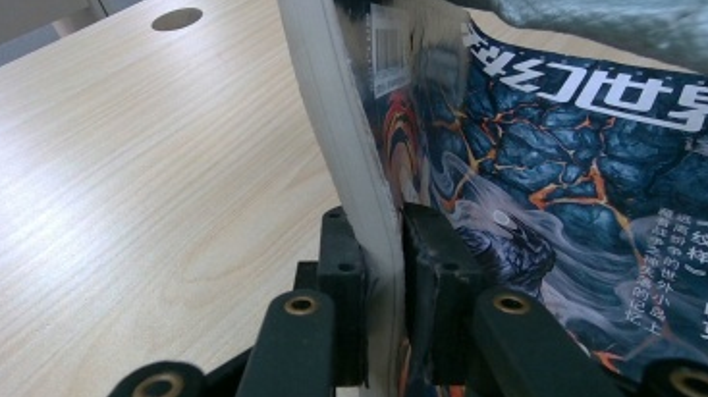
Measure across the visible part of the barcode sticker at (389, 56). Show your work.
True span ~ 2.0 cm
Opposite edges: (389, 8), (389, 91)
Apparent span = 91 - 8 = 83 px
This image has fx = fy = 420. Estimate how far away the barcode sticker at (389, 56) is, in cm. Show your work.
Distance from the camera = focal length * true span / apparent span = 420 * 2.0 / 83 = 10.1 cm
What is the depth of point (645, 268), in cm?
16.2
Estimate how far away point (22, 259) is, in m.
0.211
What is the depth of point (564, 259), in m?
0.168
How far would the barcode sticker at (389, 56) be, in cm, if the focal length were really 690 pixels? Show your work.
Distance from the camera = focal length * true span / apparent span = 690 * 2.0 / 83 = 16.6 cm
